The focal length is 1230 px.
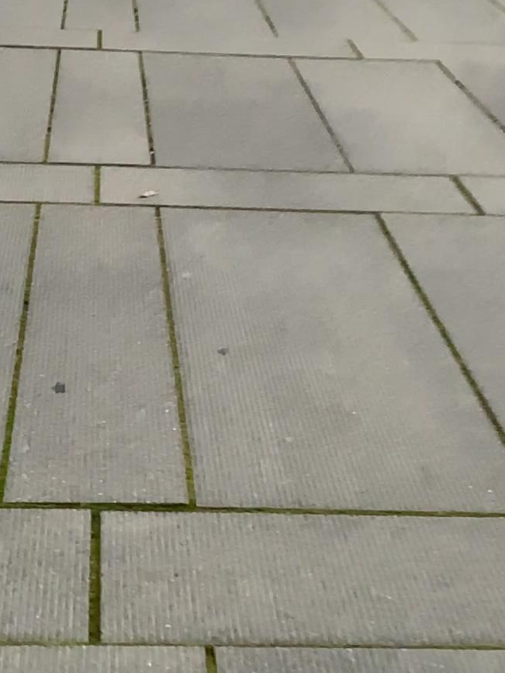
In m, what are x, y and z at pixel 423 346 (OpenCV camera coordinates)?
(0.44, 0.02, 3.26)

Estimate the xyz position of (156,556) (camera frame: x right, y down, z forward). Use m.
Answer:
(-0.19, 0.42, 2.42)

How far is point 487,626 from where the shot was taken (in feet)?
7.63

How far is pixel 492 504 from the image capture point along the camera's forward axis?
2671 millimetres

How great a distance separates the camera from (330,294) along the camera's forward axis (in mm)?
3502

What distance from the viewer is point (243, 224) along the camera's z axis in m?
3.91

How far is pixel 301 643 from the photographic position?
2.25 meters

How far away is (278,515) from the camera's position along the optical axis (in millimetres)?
2575

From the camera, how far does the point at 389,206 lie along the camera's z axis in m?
4.14

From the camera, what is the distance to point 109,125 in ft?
15.2

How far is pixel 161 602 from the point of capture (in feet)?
7.55

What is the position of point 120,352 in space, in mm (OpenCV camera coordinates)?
(-330, 40, 3109)
